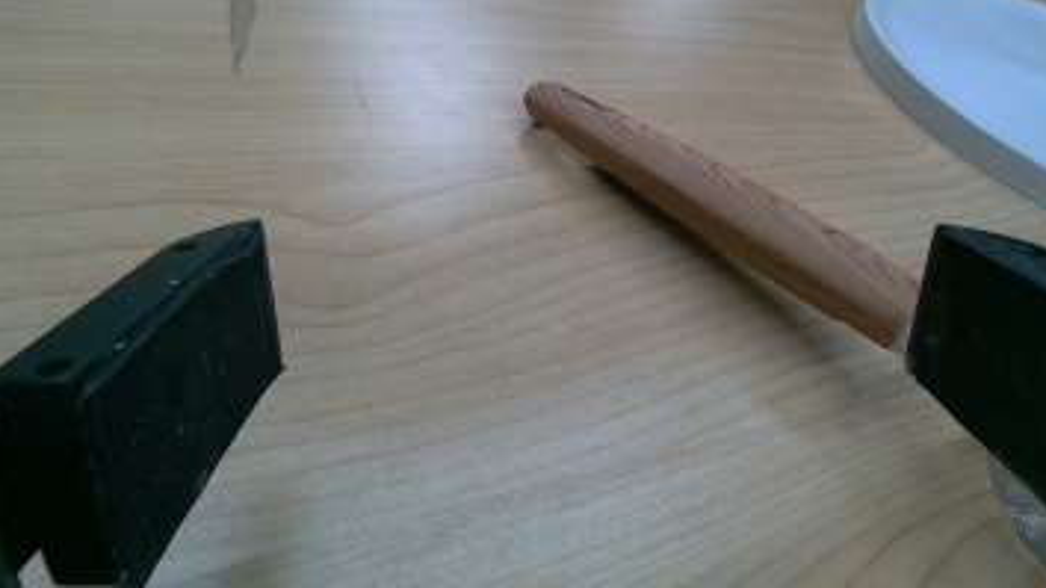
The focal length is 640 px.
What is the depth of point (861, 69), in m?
0.28
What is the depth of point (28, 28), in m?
0.18
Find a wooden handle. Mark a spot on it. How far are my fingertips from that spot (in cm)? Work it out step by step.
Where the fingertips would meet: pixel (583, 245), depth ≈ 11.2 cm
Wooden handle: pixel (740, 217), depth ≈ 15.8 cm
Ahead = object depth − fingertip depth = 15.8 − 11.2 = 4.6 cm
Right of the fingertips ≈ 4.3 cm
Down from the fingertips ≈ -0.6 cm
Distance = √(ahead² + right² + down²) = √(4.6² + 4.3² + (-0.6)²) = 6.3 cm
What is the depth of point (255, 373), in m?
0.08
